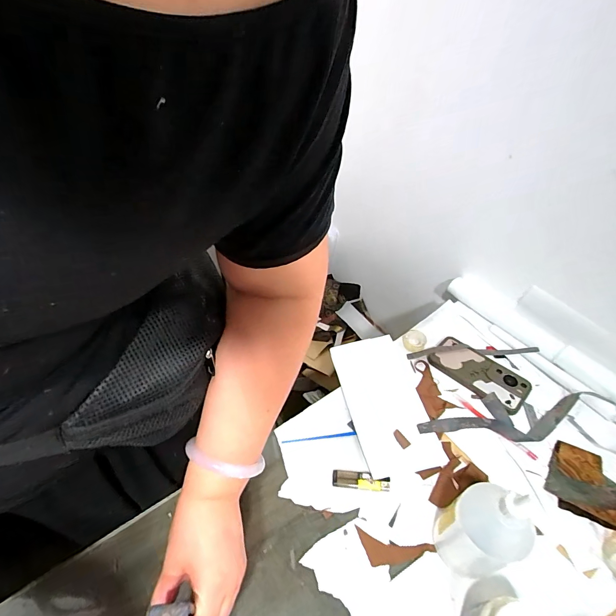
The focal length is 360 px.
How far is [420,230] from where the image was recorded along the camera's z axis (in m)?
0.969

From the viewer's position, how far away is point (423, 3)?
2.563ft

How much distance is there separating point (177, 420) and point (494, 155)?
734 millimetres

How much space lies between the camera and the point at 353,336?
1.112 m

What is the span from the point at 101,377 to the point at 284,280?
166mm

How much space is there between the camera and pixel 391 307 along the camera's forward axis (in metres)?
1.051

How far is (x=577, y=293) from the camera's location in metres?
0.516

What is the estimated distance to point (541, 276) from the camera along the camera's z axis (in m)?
0.607

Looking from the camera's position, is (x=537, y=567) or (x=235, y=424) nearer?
(x=235, y=424)

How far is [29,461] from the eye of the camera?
27.7cm

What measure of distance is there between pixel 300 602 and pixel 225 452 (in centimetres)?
22.9

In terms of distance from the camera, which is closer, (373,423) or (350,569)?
(350,569)

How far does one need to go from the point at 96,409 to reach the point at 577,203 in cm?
53.4

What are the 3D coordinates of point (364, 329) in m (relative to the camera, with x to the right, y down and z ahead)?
(0.179, 0.068, 1.147)

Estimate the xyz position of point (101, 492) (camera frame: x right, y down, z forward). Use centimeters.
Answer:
(-23.3, 20.8, 40.6)

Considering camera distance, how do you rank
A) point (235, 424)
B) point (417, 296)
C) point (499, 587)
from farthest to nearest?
point (417, 296) > point (499, 587) > point (235, 424)

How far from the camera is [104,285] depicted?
0.183 m

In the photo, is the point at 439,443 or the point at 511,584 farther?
the point at 439,443

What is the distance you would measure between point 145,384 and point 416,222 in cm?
86.8

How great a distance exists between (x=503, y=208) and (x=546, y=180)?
0.593 ft

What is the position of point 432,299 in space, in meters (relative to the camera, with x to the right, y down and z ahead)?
(0.306, -0.022, 0.883)

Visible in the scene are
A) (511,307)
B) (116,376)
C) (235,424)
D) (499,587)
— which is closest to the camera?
(116,376)

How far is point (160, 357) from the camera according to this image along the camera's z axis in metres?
0.313
